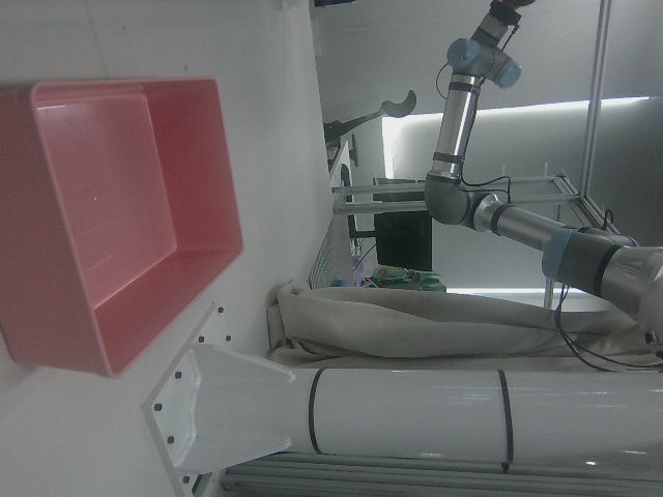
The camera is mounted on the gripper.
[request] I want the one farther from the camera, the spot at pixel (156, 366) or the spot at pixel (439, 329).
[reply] the spot at pixel (439, 329)
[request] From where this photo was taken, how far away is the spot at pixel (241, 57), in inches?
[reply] about 38.3 in
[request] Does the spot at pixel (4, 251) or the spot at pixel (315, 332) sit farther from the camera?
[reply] the spot at pixel (315, 332)
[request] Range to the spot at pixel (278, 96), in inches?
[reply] about 47.6 in
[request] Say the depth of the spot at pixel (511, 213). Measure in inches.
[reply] about 45.4 in
